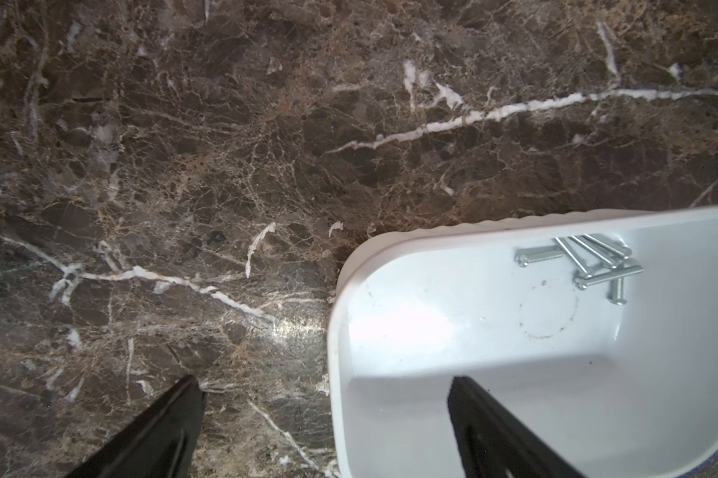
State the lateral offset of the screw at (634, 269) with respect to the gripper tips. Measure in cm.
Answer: 22.6 right
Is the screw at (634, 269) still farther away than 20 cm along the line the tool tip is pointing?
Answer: No.
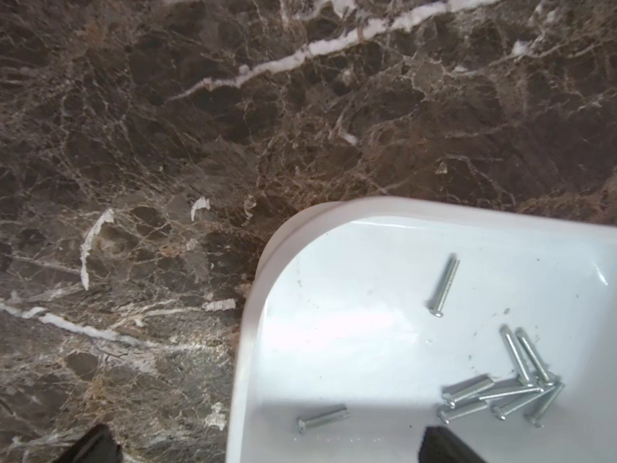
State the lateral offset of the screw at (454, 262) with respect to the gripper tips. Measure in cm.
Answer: 10.4 right
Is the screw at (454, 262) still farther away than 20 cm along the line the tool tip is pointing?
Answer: No.
